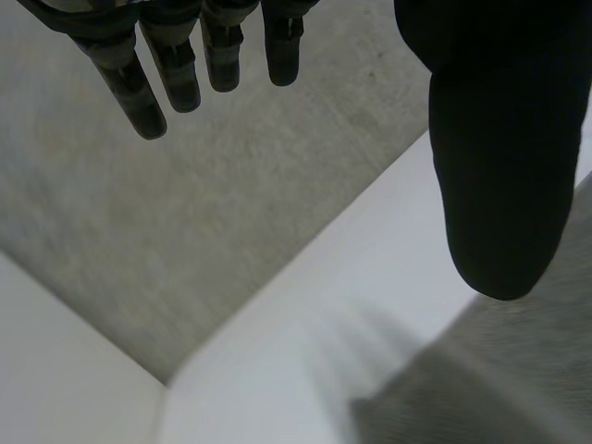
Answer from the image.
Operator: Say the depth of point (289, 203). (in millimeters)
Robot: Somewhere near 668 mm.
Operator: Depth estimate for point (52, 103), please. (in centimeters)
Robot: Point (52, 103) sits about 55.9 cm away.
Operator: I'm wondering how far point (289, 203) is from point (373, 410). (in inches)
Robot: approx 17.2 in
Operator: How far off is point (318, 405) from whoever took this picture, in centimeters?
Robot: Roughly 32.5 cm from the viewpoint.
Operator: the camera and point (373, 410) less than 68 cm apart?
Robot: yep
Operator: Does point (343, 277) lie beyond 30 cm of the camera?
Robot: yep
